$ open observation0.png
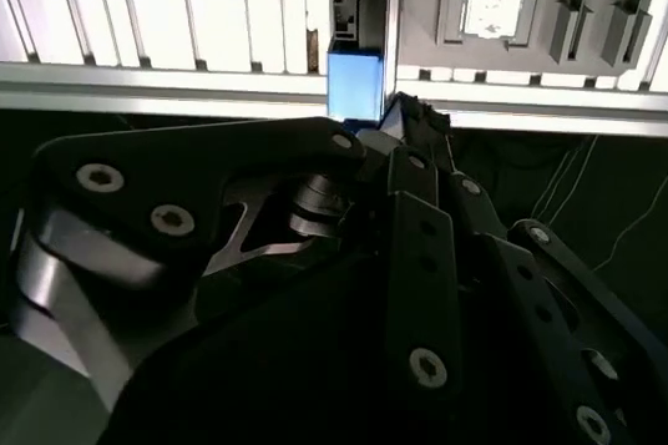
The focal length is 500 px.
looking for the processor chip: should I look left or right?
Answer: right
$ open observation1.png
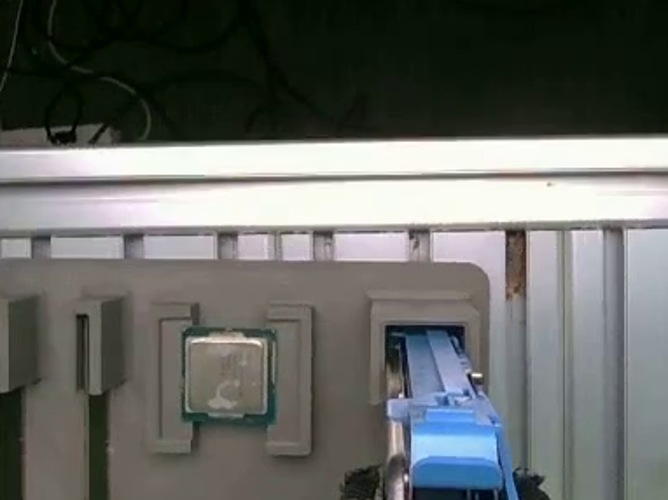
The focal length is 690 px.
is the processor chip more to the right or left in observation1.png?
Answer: left
